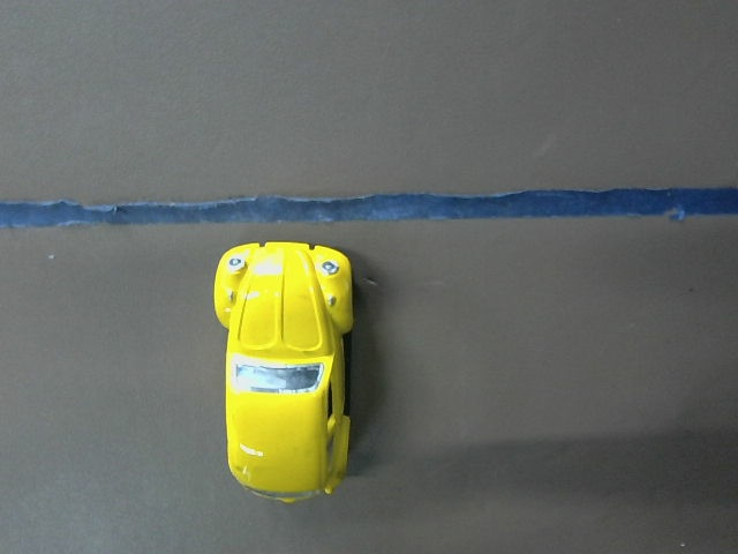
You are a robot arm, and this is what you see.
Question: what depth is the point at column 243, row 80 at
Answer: It's about 6.9 inches away.

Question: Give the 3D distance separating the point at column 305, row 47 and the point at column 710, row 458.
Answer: Roughly 9.1 inches in a straight line.

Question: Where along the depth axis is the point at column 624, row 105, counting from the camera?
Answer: The depth is 6.9 inches.

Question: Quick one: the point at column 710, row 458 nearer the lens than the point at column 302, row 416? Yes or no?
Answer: No

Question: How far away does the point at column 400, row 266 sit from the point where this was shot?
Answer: Close to 7.8 inches.

